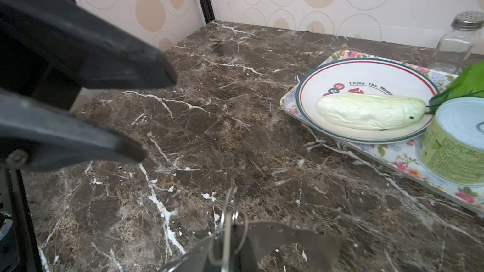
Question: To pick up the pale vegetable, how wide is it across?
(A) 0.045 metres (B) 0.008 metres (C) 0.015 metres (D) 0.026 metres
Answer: A

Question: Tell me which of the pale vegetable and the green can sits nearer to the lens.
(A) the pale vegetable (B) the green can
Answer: B

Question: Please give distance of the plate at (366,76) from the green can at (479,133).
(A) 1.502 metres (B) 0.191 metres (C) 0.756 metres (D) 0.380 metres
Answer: B

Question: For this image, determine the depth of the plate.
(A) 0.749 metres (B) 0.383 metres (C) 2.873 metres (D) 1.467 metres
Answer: B

